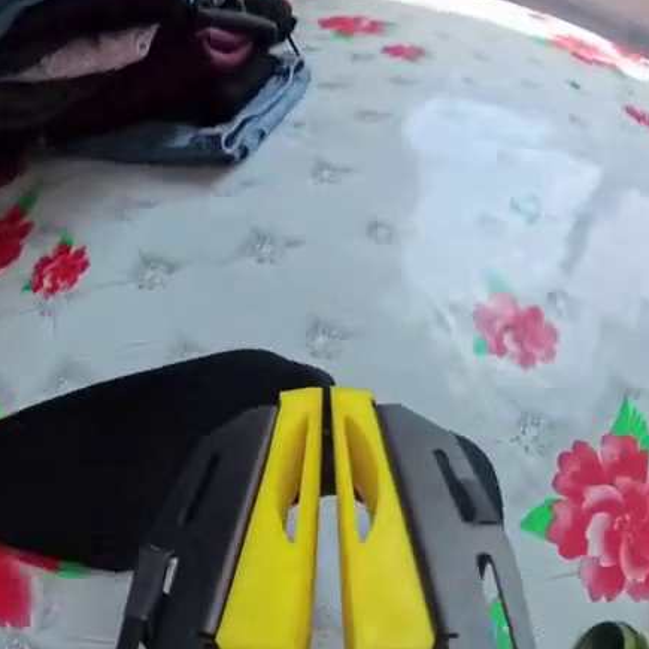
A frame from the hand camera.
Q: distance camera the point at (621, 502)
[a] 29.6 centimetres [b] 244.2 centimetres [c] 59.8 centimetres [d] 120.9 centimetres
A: a
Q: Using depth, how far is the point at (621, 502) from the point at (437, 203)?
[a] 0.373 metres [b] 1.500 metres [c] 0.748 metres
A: a
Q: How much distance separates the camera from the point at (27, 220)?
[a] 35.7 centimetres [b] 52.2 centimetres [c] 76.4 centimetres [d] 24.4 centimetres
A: b
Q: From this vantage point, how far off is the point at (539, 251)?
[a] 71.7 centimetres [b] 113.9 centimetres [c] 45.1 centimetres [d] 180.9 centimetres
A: c
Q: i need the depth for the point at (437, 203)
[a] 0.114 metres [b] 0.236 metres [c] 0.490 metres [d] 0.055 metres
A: c
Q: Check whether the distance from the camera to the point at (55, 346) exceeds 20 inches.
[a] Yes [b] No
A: b
